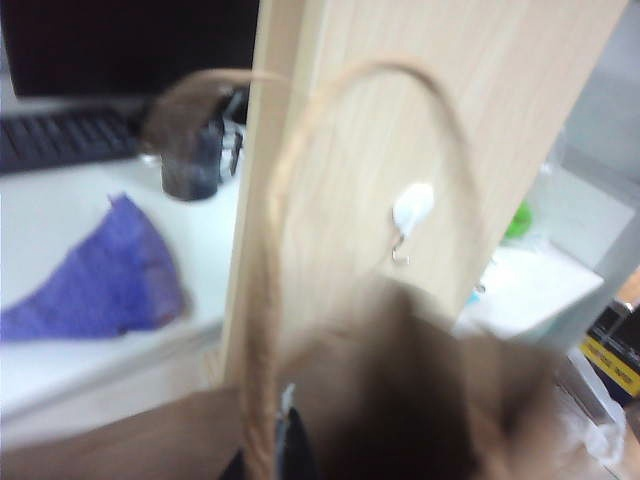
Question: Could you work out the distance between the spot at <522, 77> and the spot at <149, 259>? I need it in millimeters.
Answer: 368mm

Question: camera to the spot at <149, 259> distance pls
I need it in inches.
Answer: 18.0in

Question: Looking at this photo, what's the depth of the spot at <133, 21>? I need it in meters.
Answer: 0.576m

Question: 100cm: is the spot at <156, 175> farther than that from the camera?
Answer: no

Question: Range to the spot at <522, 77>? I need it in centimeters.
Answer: 27.6cm

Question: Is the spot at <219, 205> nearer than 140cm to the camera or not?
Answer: yes

